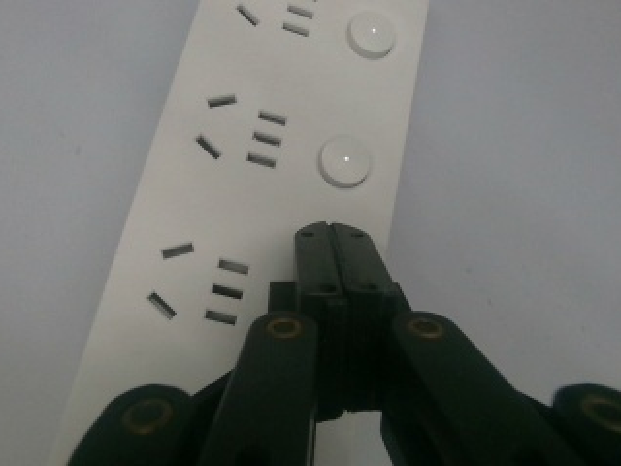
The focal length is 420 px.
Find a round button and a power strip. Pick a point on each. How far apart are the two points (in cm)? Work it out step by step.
Round button: at (344, 158), depth ~ 12.0 cm
Power strip: at (259, 195), depth ~ 11.5 cm
Offset across the image ~ 2.6 cm
Depth offset = 12.0 - 11.5 = 0.5 cm
Total distance = sqrt(offset across the image**2 + depth offset**2) = sqrt(2.6**2 + 0.5**2) = 2.6 cm
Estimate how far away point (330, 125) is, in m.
0.123
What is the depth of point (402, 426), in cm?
6.8
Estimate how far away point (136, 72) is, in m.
0.147
